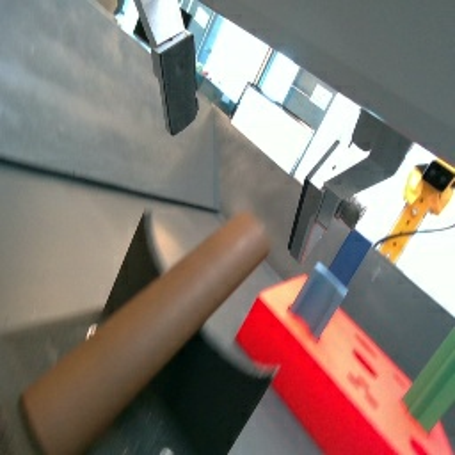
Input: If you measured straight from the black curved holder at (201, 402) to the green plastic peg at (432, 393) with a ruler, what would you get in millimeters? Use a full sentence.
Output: From the black curved holder at (201, 402) to the green plastic peg at (432, 393) it is 283 mm.
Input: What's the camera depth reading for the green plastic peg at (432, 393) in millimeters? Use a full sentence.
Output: The green plastic peg at (432, 393) appears at a camera distance of 302 mm.
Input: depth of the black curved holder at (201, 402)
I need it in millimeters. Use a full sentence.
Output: In this image, the depth of the black curved holder at (201, 402) is roughly 171 mm.
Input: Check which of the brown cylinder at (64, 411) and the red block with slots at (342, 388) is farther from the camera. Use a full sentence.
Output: Of the brown cylinder at (64, 411) and the red block with slots at (342, 388), the more distant from the viewpoint is the red block with slots.
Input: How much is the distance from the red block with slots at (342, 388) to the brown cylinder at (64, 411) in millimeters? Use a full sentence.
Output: The real-world distance between the red block with slots at (342, 388) and the brown cylinder at (64, 411) is approximately 233 mm.
